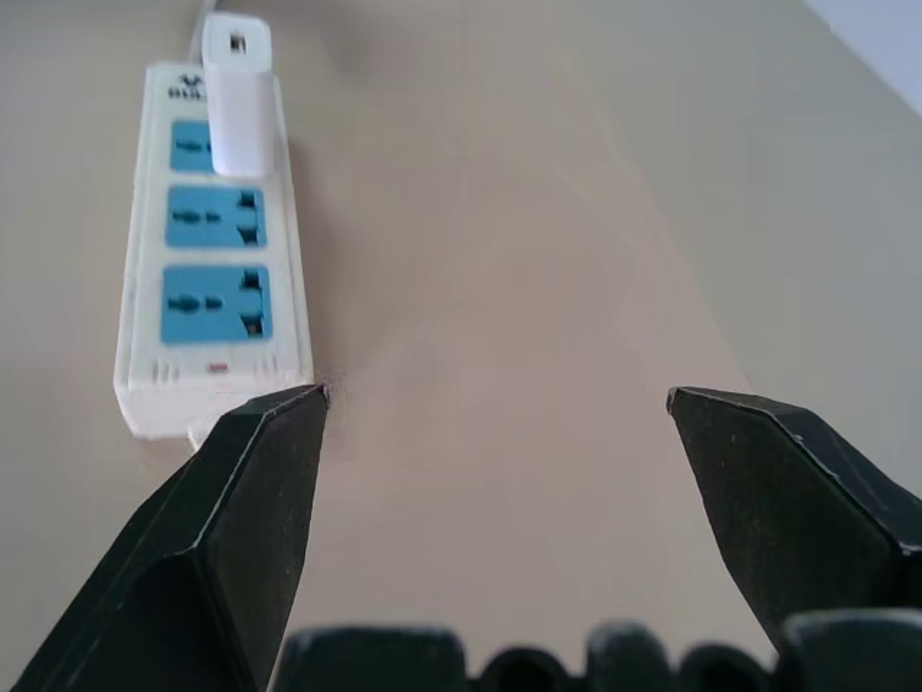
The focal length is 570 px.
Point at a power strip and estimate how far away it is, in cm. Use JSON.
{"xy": [216, 260], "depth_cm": 20.6}
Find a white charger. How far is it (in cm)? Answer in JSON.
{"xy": [236, 95], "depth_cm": 21.0}
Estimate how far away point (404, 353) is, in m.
0.239
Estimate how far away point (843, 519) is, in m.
0.063
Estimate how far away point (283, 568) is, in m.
0.076
